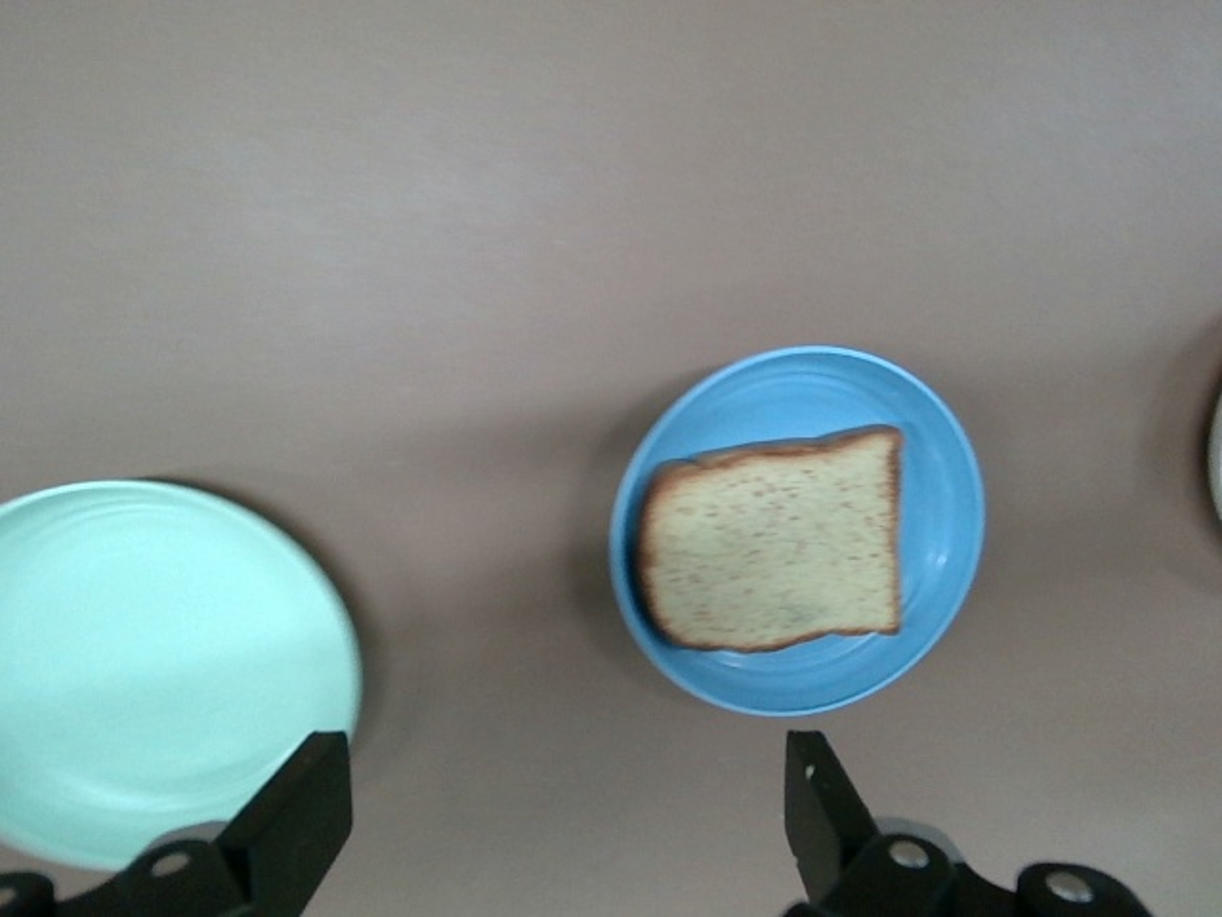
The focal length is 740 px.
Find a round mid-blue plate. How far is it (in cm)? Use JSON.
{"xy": [795, 392], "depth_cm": 38.4}
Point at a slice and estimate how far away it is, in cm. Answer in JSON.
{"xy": [770, 539], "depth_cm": 38.2}
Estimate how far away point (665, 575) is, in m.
0.38
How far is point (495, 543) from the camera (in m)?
0.39
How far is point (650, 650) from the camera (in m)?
0.38
